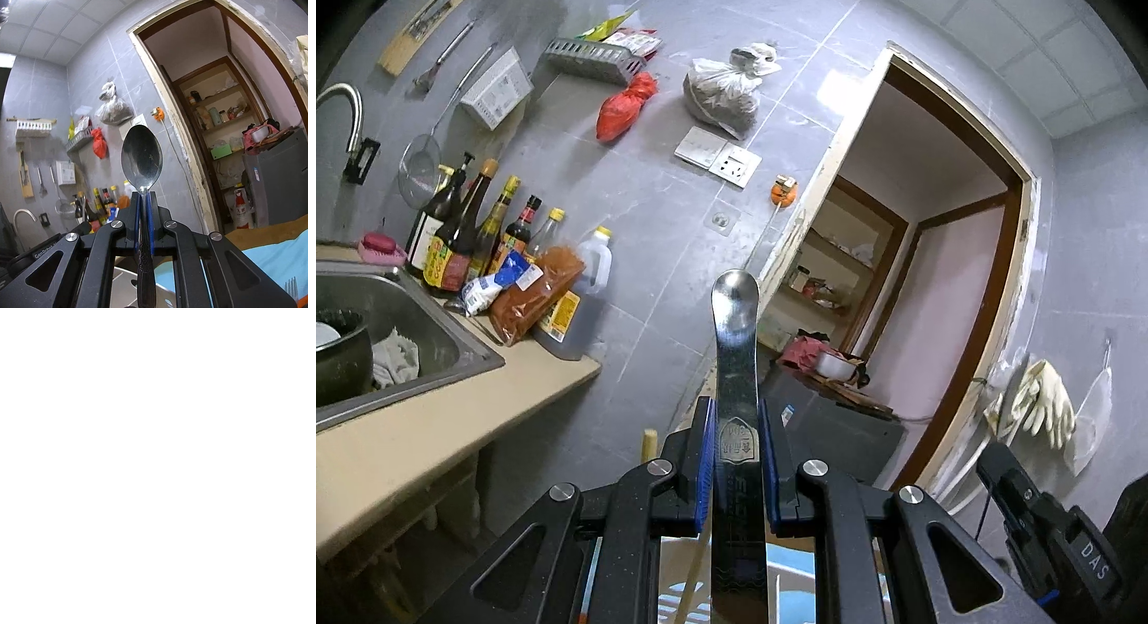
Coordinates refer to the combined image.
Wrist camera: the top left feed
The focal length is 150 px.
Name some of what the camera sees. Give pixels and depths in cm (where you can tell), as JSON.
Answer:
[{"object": "doorway", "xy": [225, 118], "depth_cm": 171.6}, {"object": "ornate-handled spoon", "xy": [142, 156], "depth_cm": 13.3}, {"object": "fork", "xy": [291, 285]}, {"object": "blue cloth", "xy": [285, 256]}]

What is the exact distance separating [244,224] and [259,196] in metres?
0.587

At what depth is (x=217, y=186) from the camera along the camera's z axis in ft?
5.624

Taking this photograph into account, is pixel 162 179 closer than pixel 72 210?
Yes

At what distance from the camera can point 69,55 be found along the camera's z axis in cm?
105.2

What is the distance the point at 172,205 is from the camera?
689 mm

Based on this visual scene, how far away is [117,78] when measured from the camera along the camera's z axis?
823 millimetres

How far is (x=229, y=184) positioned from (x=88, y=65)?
2.019 meters

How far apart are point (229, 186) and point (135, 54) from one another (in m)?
1.759

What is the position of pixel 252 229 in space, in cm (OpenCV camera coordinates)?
(26.6, 19.3, 28.1)

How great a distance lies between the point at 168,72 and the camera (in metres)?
1.962

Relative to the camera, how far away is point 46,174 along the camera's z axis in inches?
29.03

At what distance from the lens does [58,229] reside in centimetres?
66.9

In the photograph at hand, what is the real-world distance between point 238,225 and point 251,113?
4.566ft

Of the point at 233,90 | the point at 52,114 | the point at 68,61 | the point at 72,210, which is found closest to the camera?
the point at 72,210

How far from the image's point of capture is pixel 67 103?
106.8 centimetres

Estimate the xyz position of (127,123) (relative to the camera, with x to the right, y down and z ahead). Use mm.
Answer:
(-144, -171, 787)

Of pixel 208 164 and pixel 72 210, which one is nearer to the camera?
pixel 72 210
